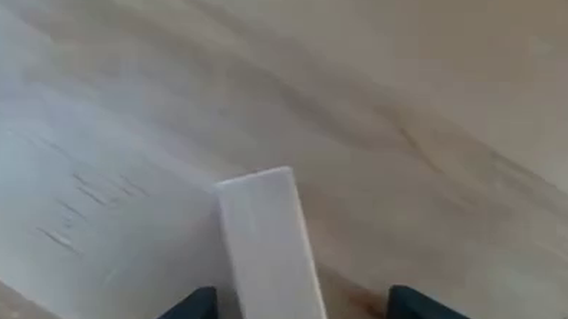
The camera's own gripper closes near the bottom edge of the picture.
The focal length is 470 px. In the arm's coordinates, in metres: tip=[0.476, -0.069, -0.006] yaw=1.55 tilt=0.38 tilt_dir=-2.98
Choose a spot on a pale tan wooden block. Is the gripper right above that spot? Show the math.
Pale tan wooden block: at (279, 312)
Where the gripper would land: (310, 306)
Offset right in the image ≈ -0.006 m
Offset up in the image ≈ 0.001 m
Image right, in the arm's axes = (cos(yaw), sin(yaw)) = (cos(1.55), sin(1.55)) = (0.021, 1.000)
Image up, in the arm's axes = (-sin(yaw), cos(yaw)) = (-1.000, 0.021)
Move = offset right × image right + offset up × image up = -0.006 × (0.021, 1.000) + 0.001 × (-1.000, 0.021) = (-0.001, -0.006) m
New position = tip + move = (0.476, -0.069) + (-0.001, -0.006) = (0.475, -0.075) m
Distance to move = √((-0.001)² + (-0.006)²) = 0.006 m
Lined up (within 0.02 m)? 0.006 < 0.02, so yes
